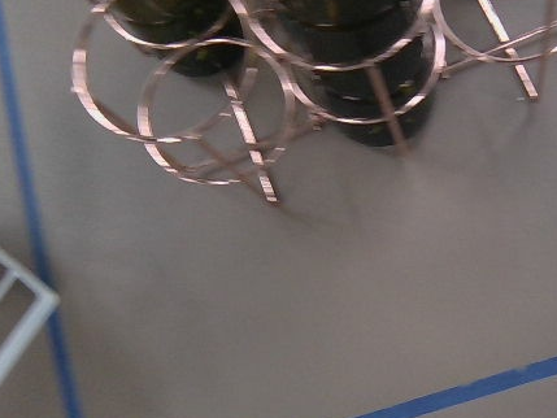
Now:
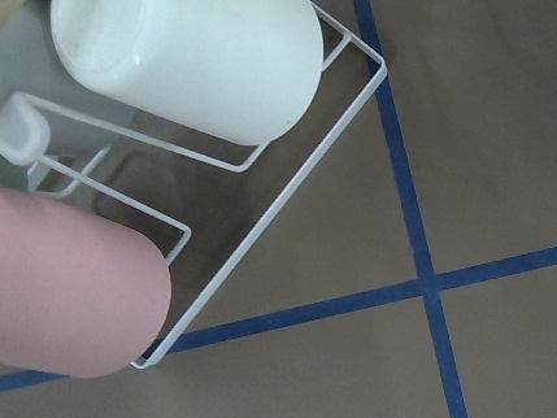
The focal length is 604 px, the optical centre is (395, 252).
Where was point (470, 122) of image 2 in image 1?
[128, 342]
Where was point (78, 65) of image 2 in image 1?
out of view
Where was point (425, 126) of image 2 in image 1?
[88, 348]
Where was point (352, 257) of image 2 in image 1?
out of view
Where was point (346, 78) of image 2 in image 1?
[21, 307]
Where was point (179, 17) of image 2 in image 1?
out of view
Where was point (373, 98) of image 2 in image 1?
[44, 323]
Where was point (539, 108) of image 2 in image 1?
[188, 326]
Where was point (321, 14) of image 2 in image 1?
[1, 252]
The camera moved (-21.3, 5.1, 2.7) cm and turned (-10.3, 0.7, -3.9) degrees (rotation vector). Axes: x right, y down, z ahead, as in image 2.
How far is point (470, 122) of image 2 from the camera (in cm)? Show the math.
Match in image 1: (128, 342)
Lens distortion: small
Without the rotation = (128, 342) rotated by (10.3, -0.7, 3.9) degrees = (119, 214)
Disparity in x = 119 - 470 = -351 px
Pixels from centre = 119 - 395 = -276 px
Depth = (focal length × move right - pixels from centre × move ahead) / disparity = (604 × (-21.3) - (-276) × 2.7) / (-351) = (-12865.2 - (-745.2)) / (-351) = -12120 / (-351) = 34.5 cm
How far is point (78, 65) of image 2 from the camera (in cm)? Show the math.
Match in image 1: out of view, so can't triangulate
Depth ≈ 21.1 cm
